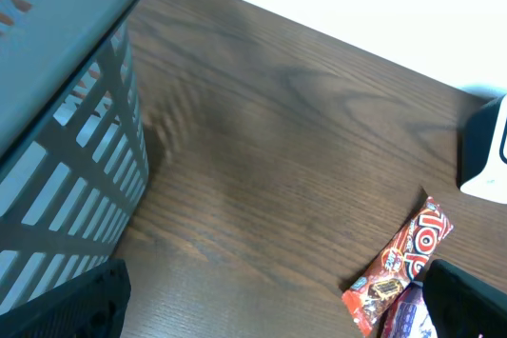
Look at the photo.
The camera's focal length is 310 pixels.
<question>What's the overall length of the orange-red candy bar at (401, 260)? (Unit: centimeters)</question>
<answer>About 16.2 centimeters.</answer>
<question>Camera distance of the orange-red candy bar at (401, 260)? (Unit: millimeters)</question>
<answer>Maybe 347 millimeters.</answer>
